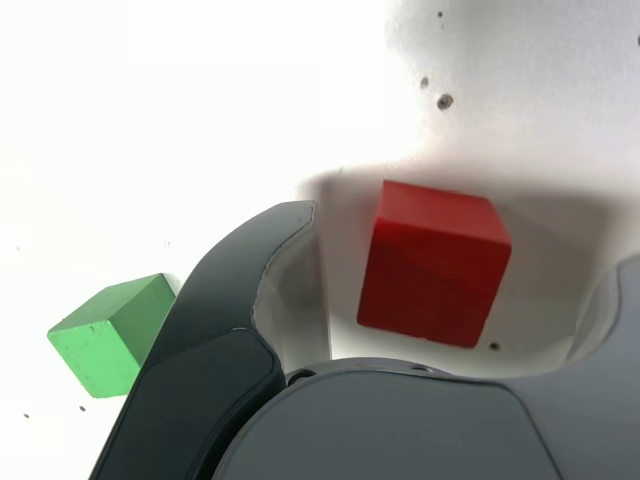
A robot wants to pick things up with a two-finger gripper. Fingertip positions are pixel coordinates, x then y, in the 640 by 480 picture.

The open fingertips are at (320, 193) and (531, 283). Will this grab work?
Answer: Yes

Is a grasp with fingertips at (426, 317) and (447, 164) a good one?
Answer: Yes

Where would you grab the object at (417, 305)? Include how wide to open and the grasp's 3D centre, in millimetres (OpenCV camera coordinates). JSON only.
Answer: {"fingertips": [[342, 229], [512, 261]], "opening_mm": 62, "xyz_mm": [40, 2, 144]}

